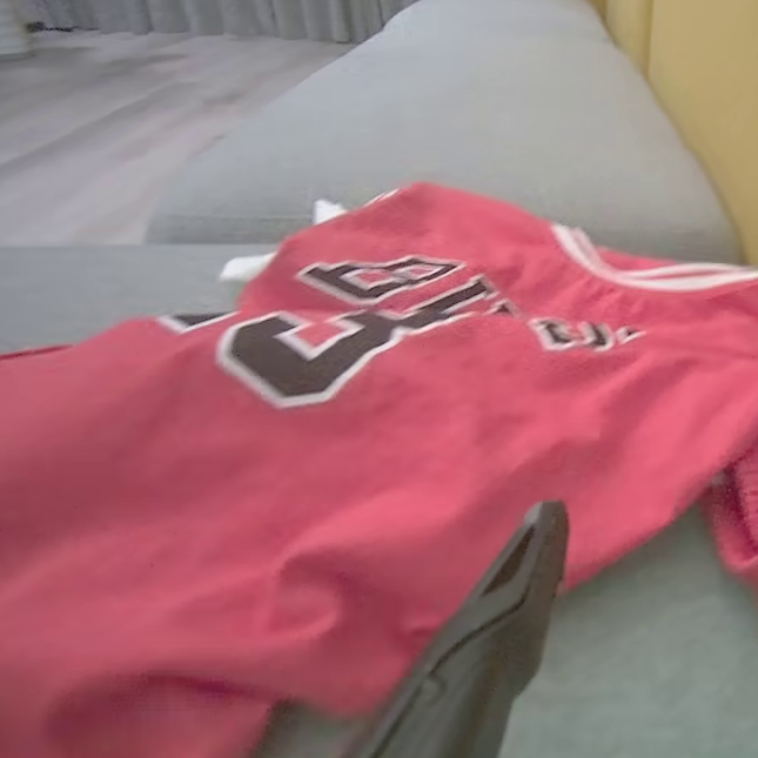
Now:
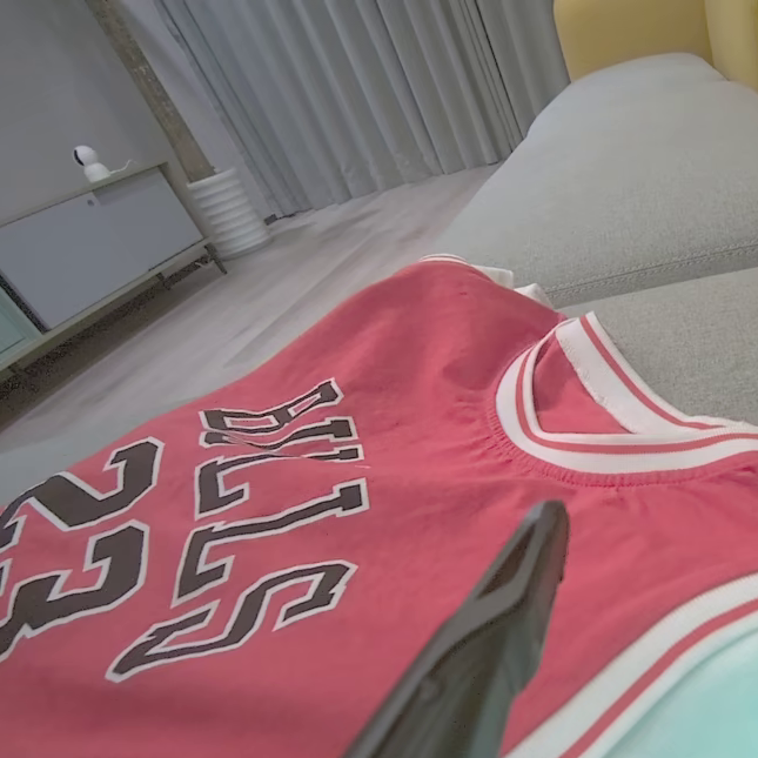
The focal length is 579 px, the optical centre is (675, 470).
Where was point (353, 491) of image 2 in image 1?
moved
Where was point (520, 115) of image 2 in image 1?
[385, 0]
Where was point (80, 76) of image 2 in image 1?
out of view
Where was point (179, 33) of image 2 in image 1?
out of view
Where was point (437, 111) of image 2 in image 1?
out of view
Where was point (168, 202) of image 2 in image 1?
out of view
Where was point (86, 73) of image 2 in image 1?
out of view
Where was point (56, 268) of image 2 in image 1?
out of view
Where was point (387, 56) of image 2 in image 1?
out of view
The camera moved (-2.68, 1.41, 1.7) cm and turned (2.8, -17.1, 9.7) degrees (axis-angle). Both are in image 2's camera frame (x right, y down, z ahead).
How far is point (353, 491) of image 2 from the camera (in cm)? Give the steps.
Same point in image 1: it moved, so can't triangulate
Depth ~ 20.9 cm
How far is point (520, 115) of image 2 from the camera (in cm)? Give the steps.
Same point in image 1: (385, 0)
Lens distortion: too large to triangulate
Depth ~ 320.1 cm
